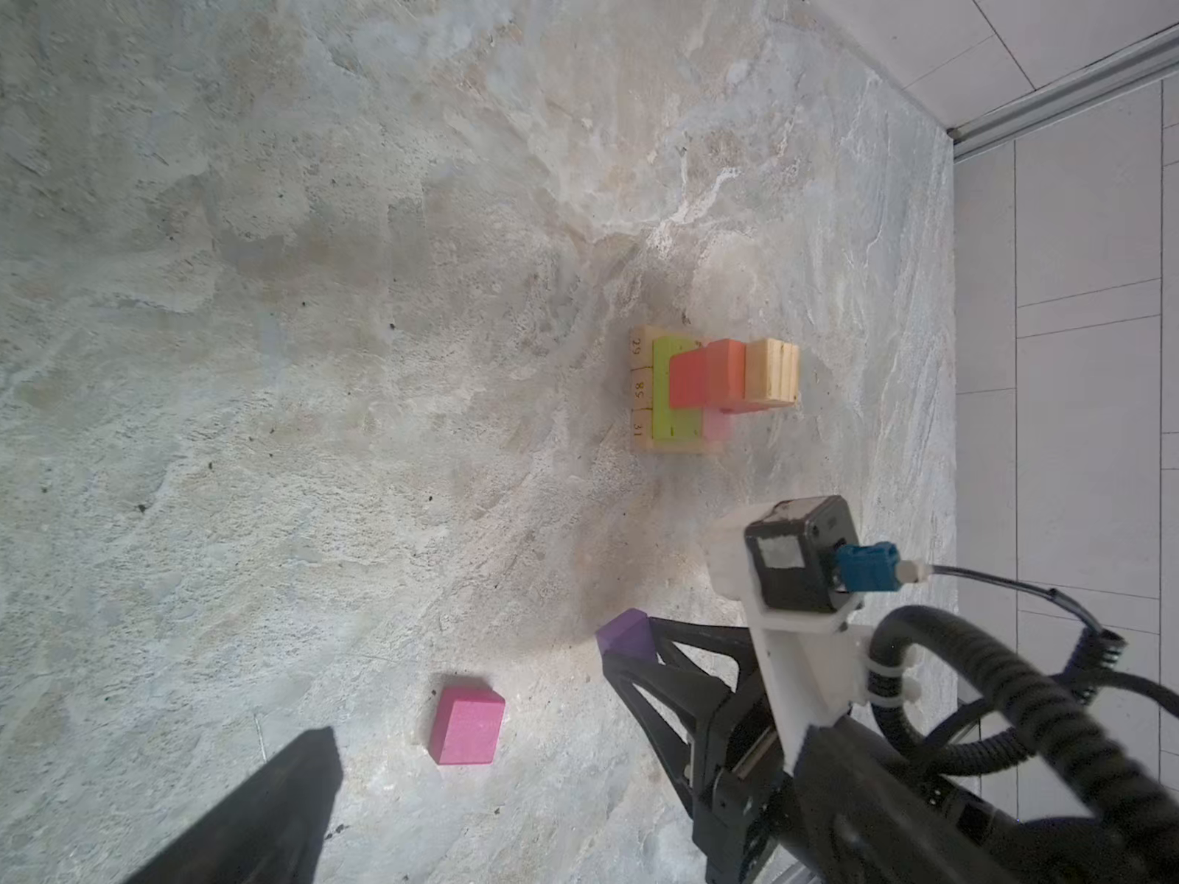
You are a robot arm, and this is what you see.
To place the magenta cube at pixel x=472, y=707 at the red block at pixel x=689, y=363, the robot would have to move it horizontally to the right in the image.
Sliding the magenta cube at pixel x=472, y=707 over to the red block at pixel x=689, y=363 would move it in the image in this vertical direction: up.
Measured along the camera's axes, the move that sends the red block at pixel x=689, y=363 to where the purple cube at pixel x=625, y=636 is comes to 39 millimetres left, 148 millimetres down and 10 millimetres back.
